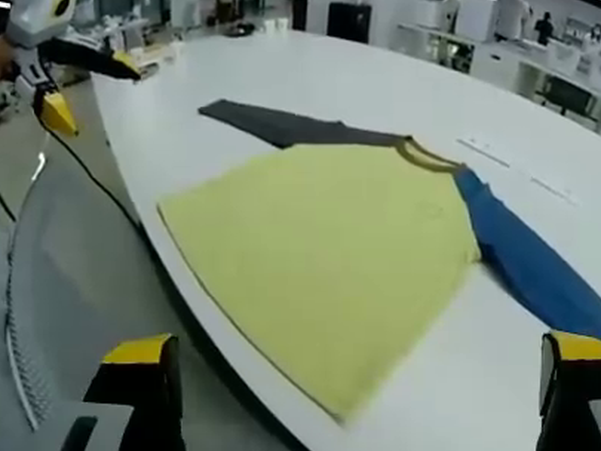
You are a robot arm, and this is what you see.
distance from camera to the spot at <205, 88>: 813 millimetres
the spot at <223, 198> distance from viewpoint: 438 millimetres
the spot at <487, 184> camera depth: 443 millimetres
distance camera to the spot at <166, 95>: 794 millimetres
